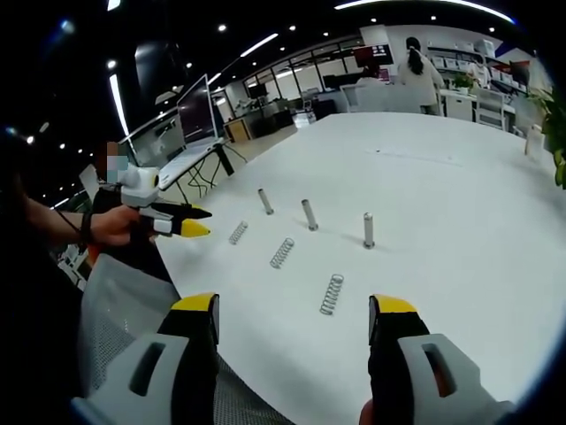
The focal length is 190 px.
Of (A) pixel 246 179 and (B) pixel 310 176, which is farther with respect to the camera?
(A) pixel 246 179

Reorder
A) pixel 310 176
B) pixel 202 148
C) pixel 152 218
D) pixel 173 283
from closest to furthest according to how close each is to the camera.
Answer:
pixel 152 218, pixel 173 283, pixel 310 176, pixel 202 148

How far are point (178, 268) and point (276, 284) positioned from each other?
0.815ft

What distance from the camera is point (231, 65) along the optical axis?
398.8cm

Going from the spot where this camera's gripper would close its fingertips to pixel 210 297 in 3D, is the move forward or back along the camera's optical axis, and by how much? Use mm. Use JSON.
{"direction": "back", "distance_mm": 36}

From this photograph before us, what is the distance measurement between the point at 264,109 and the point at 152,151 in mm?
3627

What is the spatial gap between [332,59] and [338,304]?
6.227 m

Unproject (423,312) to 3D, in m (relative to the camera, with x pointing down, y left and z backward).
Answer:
(0.110, -0.152, -0.154)

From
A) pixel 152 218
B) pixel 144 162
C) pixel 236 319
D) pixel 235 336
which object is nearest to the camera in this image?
pixel 235 336

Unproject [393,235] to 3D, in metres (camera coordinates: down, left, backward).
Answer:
(0.030, -0.157, -0.254)

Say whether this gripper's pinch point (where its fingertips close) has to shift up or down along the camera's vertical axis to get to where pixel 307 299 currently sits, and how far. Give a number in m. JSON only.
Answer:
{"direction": "down", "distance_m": 0.045}

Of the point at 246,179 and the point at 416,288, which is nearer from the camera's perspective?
the point at 416,288

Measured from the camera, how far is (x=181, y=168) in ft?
1.649

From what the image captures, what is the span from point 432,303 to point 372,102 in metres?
1.280

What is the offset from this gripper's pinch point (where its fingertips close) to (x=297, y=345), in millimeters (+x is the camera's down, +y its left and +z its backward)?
(87, -4, -53)

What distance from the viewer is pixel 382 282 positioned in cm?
20.7

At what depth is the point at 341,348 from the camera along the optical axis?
0.529 feet

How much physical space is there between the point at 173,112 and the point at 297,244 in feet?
20.871

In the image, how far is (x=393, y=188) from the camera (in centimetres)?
33.9

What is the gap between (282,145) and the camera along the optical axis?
79.3 centimetres

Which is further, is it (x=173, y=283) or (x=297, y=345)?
(x=173, y=283)

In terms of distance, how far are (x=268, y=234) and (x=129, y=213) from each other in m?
0.266

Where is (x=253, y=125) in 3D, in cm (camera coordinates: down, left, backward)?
(-249.1, 102.0, -463.9)

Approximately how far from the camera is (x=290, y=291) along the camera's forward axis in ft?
0.792

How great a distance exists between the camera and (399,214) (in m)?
0.281

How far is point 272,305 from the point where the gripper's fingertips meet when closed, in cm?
12.3

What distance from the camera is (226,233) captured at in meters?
0.395
